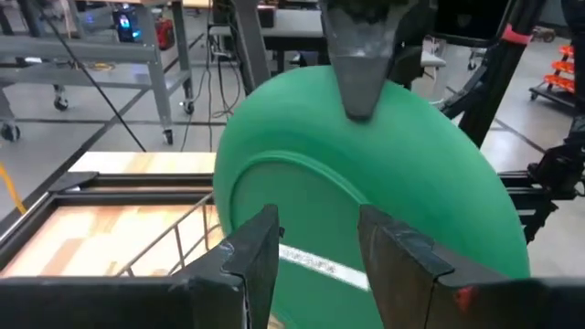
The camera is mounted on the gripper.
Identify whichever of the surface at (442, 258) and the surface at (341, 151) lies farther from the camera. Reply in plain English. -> The surface at (341, 151) sits farther back.
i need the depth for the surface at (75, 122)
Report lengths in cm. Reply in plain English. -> Roughly 245.9 cm from the viewpoint.
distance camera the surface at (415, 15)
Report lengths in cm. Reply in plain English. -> It's roughly 16.4 cm from the lens.
